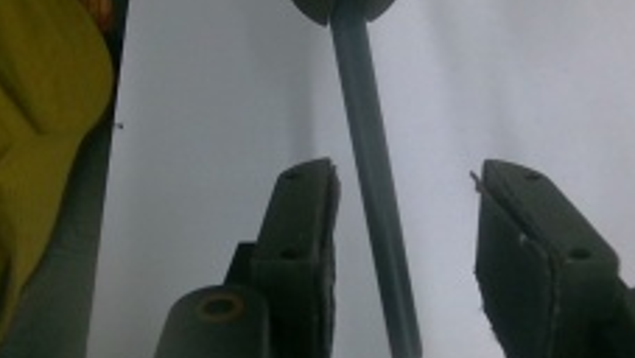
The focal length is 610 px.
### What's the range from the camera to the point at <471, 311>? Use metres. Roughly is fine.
about 0.17 metres

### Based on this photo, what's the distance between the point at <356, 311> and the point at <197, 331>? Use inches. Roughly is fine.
about 4 inches

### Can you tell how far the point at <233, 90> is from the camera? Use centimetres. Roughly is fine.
about 20 centimetres

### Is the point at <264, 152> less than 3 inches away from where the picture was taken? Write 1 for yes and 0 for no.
0

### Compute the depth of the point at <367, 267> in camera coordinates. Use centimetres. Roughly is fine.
about 18 centimetres

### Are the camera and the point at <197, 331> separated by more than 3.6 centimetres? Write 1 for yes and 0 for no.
1

